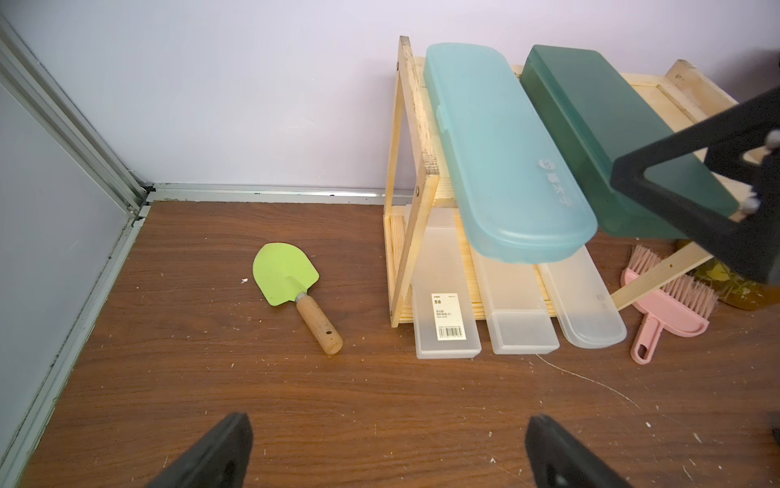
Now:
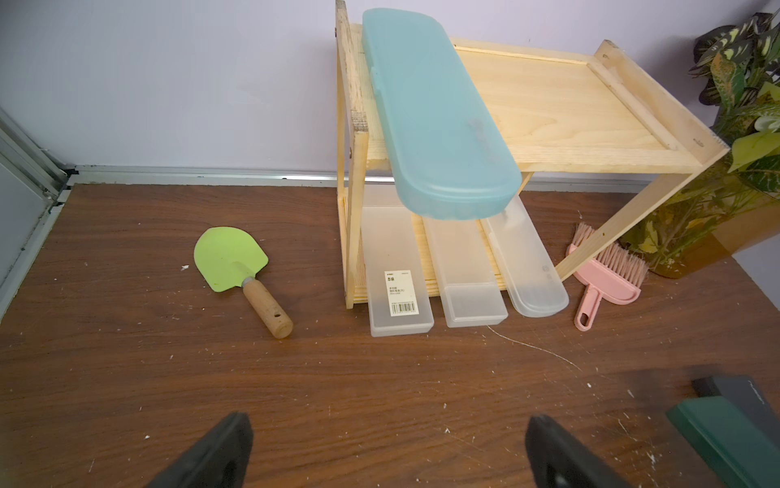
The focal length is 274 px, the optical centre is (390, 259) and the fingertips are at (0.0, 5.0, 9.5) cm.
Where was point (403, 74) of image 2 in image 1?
[469, 112]
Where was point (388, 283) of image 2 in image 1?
[435, 306]
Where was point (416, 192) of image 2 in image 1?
[486, 237]
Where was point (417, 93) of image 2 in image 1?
[484, 132]
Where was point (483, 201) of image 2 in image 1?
[555, 248]
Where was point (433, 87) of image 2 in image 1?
[500, 125]
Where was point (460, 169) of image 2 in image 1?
[532, 214]
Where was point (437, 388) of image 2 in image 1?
[482, 415]
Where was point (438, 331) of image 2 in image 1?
[484, 356]
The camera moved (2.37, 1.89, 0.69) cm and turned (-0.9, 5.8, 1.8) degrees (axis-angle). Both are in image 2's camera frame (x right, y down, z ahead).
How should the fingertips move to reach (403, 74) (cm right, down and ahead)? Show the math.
Match in image 1: (469, 112)
Lens distortion: small
With the camera's turn undone = (469, 112) rotated by (0.9, -5.8, -1.8) degrees = (436, 108)
Shift in y = 108 - 74 = 34 px
Pixels from centre = 108 - 259 = -151 px
Depth = (focal length * move down - pixels from centre * move ahead) / shift = (274 * 1.89 - (-151) * 0.69) / 34 = (517.86 - (-104.19)) / 34 = 622.05 / 34 = 18.3 cm
Right of the camera: about 0.9 cm
Down from the camera: about -11.6 cm
Offset = (right, down, depth) - fingertips = (0.9, -11.6, 18.3) - (0.0, 5.0, 9.5) = (0.9, -16.6, 8.8) cm
Is that point where the fingertips would close? no
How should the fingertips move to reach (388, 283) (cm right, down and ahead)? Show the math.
Match in image 1: (435, 306)
Lens distortion: small
With the camera's turn undone = (435, 306) rotated by (0.9, -5.8, -1.8) degrees = (408, 300)
Shift in x = 408 - 388 = 20 px
Pixels from centre = 408 - 390 = 18 px
Depth = (focal length * move right - pixels from centre * move ahead) / shift = (274 * 2.37 - 18 * 0.69) / 20 = (649.38 - 12.42) / 20 = 636.96 / 20 = 31.8 cm
Right of the camera: about -0.2 cm
Down from the camera: about 2.6 cm
Offset = (right, down, depth) - fingertips = (-0.2, 2.6, 31.8) - (0.0, 5.0, 9.5) = (-0.2, -2.4, 22.3) cm
Is that point where the fingertips would close? no
